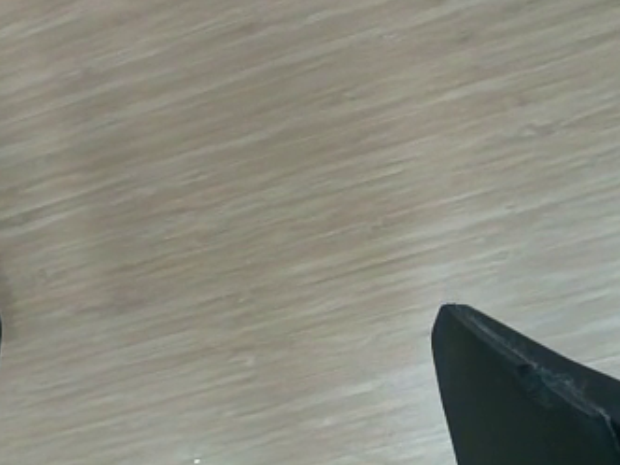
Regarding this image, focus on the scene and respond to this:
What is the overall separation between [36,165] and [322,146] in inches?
6.27

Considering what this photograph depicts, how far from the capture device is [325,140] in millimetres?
386

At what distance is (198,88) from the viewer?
392 mm

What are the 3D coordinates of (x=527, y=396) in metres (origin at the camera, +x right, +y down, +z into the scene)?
(0.031, 0.024, 0.109)

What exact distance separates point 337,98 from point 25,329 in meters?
0.213

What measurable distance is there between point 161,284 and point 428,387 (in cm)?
14.9

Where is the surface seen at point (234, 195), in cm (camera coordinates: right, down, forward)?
(-4.1, -2.0, 39.0)

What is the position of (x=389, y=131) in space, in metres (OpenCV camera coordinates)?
(0.040, -0.052, 0.384)

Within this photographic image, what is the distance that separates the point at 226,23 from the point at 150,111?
6.3cm

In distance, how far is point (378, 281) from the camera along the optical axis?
15.10 inches

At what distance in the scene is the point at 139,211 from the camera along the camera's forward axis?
1.290 ft

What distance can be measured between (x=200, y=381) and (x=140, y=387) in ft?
0.110

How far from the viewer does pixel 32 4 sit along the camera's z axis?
0.399 m

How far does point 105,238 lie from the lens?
1.293ft

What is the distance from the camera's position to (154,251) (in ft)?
1.287

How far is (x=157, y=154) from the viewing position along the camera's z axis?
0.393 meters

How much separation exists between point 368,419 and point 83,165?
0.205m

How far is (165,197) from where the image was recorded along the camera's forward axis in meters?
0.392
